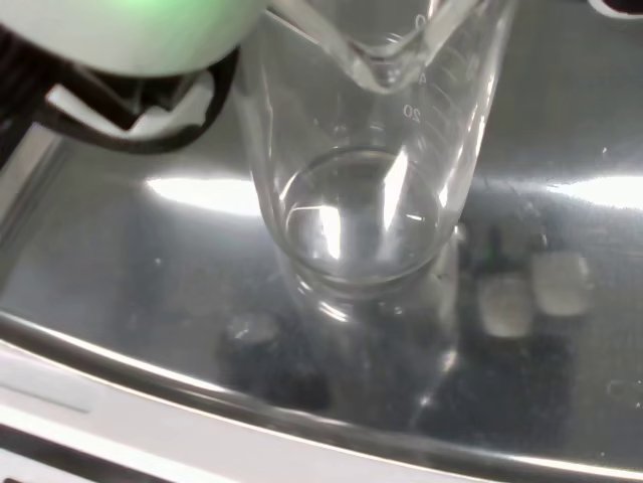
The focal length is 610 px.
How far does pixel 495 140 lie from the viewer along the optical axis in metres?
0.166

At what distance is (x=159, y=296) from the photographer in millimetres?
158

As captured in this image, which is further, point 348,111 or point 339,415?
point 348,111

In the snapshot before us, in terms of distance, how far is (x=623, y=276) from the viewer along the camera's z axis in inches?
5.70

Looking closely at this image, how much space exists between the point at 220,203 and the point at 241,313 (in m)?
0.033

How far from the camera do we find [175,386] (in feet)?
0.489

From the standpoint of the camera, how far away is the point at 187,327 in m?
0.154

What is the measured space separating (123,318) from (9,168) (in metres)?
0.058

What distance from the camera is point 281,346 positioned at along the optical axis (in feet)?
0.490

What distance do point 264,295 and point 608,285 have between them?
0.270 ft

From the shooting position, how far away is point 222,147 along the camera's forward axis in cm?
17.7

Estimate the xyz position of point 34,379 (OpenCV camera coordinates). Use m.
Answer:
(-0.075, 0.036, 0.161)

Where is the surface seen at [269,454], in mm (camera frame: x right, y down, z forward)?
(-13, 49, 143)

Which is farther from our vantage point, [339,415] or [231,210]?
[231,210]

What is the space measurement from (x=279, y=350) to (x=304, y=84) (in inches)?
3.14

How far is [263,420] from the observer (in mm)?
143

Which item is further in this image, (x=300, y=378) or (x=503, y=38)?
(x=503, y=38)

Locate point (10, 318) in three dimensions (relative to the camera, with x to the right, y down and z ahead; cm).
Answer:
(-7.9, 1.9, 15.6)

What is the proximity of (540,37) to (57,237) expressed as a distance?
0.148 metres

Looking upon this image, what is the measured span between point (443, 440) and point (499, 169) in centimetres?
7.1

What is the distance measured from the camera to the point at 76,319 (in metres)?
0.157
